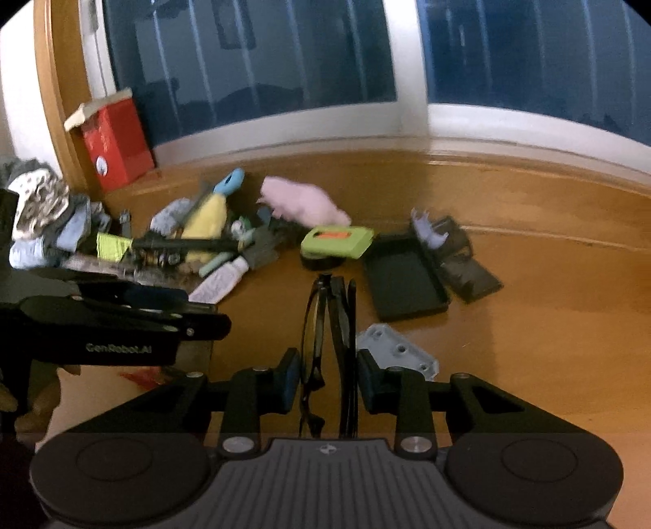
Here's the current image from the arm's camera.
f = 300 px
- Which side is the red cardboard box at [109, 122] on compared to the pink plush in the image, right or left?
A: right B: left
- B
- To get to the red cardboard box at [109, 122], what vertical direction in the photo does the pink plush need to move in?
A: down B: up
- B
